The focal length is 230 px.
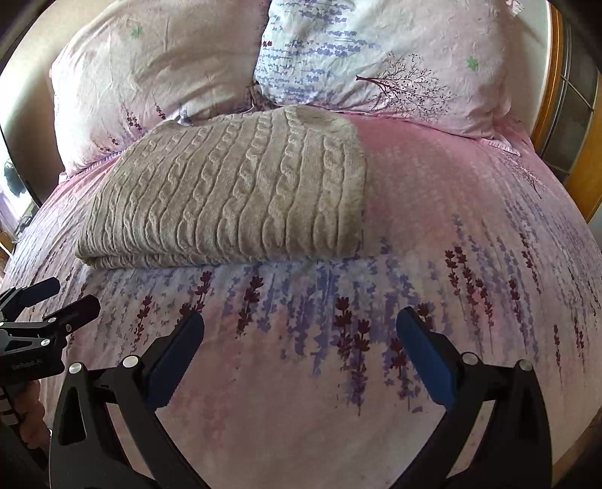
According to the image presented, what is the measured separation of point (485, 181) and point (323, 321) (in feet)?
0.838

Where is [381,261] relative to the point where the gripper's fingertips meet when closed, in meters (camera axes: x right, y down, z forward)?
(0.054, -0.025, 0.022)

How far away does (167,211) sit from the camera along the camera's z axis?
0.127 meters

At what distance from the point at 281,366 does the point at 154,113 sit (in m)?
0.387

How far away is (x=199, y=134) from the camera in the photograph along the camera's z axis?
19.0cm

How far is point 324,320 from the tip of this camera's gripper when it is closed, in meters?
0.015

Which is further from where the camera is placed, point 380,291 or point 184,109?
point 184,109

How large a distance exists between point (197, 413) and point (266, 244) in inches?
4.10

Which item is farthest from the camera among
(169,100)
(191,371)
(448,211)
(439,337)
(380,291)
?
(169,100)

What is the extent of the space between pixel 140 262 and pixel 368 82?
1.083ft

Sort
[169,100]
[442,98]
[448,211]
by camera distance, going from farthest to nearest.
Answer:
[169,100]
[442,98]
[448,211]

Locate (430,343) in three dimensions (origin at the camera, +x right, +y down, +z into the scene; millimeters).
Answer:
(50, 38, 73)

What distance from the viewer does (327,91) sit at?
10.50 inches

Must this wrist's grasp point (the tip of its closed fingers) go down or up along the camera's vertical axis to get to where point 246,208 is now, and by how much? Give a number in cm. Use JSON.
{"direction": "up", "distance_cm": 5.6}

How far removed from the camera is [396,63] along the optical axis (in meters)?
0.213

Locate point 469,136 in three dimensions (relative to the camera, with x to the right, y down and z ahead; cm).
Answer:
(27.2, -17.3, 26.8)

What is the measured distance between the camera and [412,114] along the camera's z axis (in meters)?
0.265

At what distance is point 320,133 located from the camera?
0.166m

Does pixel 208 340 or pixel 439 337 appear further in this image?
pixel 208 340

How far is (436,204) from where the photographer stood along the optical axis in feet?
0.603

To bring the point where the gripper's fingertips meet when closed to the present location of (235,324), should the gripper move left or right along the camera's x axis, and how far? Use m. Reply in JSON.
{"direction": "left", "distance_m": 0.040}

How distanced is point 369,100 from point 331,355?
0.313 m

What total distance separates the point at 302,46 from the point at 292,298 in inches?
12.09

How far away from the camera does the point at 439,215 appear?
0.573 feet

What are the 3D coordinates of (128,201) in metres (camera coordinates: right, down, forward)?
(-0.128, -0.032, 0.135)

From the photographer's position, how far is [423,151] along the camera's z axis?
0.241m

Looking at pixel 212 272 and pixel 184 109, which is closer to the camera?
pixel 212 272
